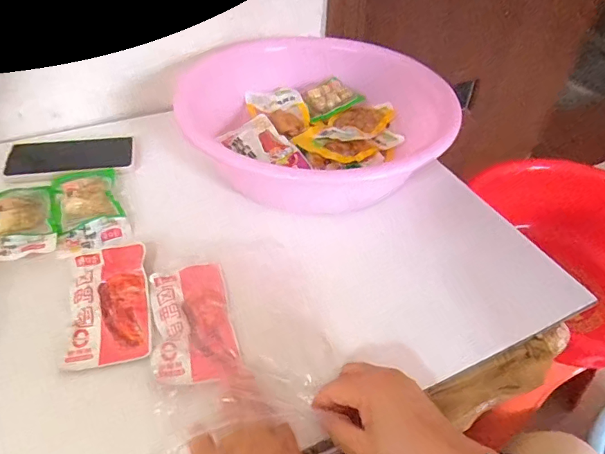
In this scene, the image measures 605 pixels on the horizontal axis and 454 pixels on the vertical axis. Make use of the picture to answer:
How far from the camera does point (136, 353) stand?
419 millimetres

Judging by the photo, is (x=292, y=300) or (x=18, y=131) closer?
(x=292, y=300)

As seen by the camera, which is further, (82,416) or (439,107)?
(439,107)

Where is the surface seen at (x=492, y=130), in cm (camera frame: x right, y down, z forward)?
(58.4, -29.7, 140.7)

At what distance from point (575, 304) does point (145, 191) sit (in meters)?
0.505

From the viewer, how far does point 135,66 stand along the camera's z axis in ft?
2.249

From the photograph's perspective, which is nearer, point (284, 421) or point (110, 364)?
point (284, 421)

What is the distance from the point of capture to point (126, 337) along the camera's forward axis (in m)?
0.430

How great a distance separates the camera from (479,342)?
0.451 m

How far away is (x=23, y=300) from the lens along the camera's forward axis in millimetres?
452

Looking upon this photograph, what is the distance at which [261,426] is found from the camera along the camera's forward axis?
1.110 feet

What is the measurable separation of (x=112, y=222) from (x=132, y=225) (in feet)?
0.073

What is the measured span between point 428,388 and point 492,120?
3.887 ft

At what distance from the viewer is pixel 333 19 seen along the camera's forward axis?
0.750 metres

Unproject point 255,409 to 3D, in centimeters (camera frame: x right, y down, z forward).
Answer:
(-3.7, 14.1, 35.5)

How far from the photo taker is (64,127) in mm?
673

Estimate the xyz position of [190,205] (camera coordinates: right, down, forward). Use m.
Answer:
(-0.136, -0.026, 0.556)

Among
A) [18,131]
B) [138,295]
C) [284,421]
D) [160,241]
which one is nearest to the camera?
[284,421]

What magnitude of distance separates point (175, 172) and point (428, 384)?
392 millimetres

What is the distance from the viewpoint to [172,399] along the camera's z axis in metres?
0.380

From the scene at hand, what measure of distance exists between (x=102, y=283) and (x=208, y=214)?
5.48 inches

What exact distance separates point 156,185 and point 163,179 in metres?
0.013

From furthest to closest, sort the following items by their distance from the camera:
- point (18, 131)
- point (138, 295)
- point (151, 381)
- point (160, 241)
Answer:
point (18, 131) → point (160, 241) → point (138, 295) → point (151, 381)
